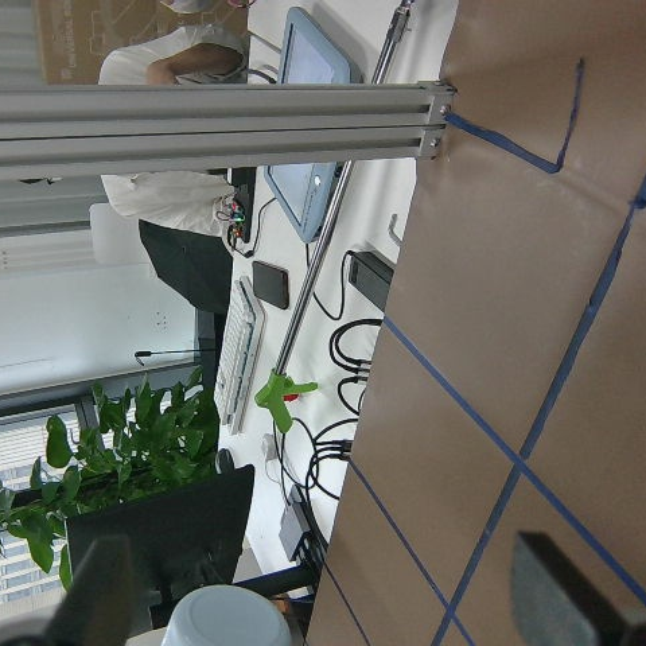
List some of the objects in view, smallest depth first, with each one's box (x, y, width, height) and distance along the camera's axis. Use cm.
1. black power adapter: [349, 250, 45, 62], 84.4 cm
2. blue-framed tablet: [265, 7, 97, 235], 98.7 cm
3. green clamp: [254, 370, 64, 63], 106.6 cm
4. black monitor: [66, 466, 188, 169], 108.8 cm
5. black smartphone: [252, 261, 37, 49], 122.3 cm
6. white keyboard: [214, 277, 50, 156], 132.6 cm

